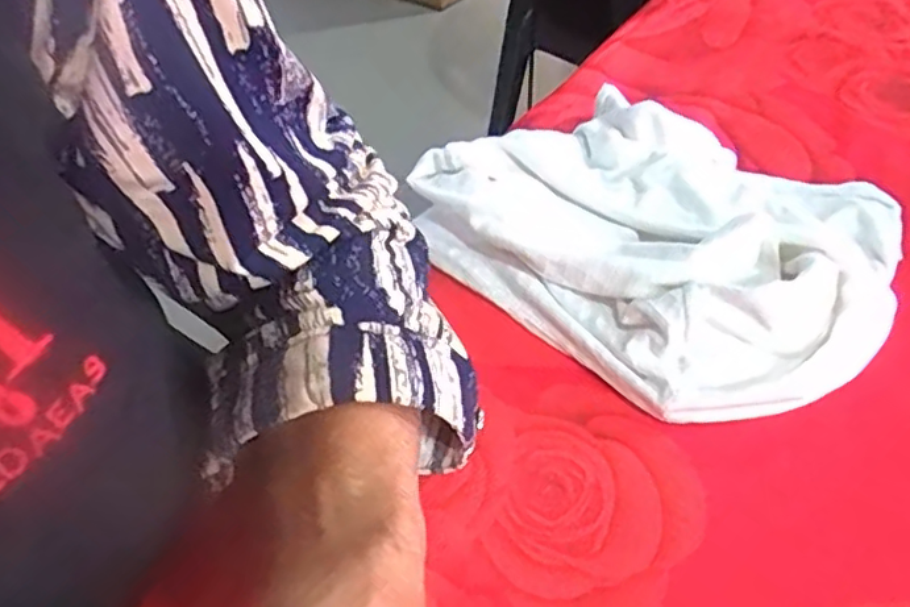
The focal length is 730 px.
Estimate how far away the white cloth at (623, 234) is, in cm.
36.5
